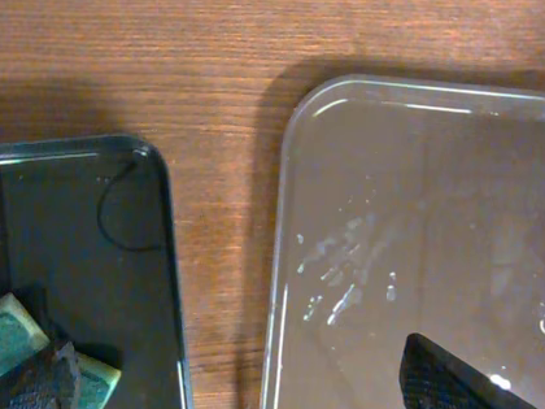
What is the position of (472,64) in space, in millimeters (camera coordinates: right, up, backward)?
(133, 93, -291)

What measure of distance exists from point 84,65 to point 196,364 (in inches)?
8.18

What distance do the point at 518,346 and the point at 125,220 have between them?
0.296m

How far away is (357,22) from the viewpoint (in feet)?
0.904

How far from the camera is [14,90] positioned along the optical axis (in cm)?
24.7

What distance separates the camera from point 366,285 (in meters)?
0.296

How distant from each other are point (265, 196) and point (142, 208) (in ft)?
0.263

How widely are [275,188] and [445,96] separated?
129mm

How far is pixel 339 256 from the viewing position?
291 millimetres

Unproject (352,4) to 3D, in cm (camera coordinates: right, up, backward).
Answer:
(5.0, 12.7, -27.4)

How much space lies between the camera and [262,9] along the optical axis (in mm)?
265

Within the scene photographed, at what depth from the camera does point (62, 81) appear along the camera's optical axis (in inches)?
9.87

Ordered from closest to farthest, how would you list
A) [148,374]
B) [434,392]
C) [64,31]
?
1. [434,392]
2. [64,31]
3. [148,374]

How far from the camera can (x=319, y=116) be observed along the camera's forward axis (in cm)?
27.7

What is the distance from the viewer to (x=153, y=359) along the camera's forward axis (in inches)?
10.93

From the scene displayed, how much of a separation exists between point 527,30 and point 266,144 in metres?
0.191

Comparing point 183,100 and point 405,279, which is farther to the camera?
point 405,279

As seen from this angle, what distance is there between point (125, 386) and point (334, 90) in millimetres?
241

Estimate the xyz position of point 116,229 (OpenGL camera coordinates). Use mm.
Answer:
(-101, -16, -264)

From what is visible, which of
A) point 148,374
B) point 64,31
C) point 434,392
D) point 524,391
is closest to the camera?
point 434,392

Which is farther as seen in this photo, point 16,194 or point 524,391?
point 524,391

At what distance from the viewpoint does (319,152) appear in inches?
11.04

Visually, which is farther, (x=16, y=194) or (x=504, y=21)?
(x=504, y=21)
